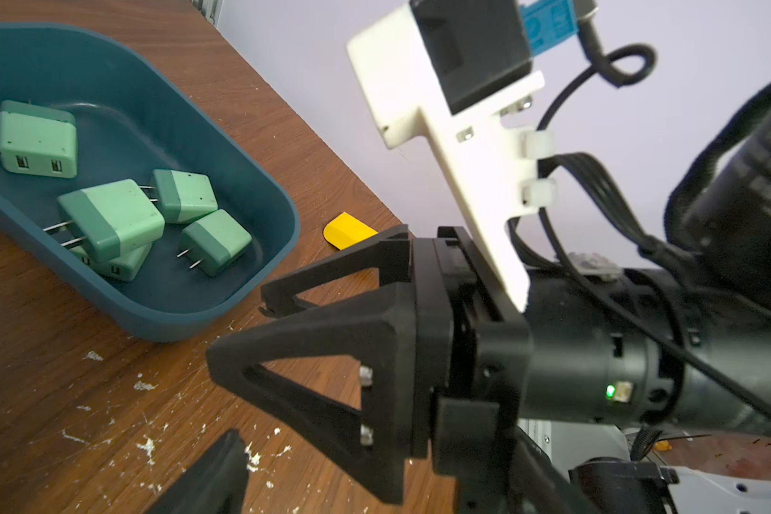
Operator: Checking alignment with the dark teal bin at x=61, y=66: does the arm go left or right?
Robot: left
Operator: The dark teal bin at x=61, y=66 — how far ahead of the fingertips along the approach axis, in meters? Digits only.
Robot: 0.235
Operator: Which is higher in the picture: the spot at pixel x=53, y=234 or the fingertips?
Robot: the spot at pixel x=53, y=234
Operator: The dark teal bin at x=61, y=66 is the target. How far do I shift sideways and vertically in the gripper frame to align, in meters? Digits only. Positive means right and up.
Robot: -0.250, 0.102
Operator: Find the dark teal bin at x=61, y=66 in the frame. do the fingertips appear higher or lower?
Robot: lower
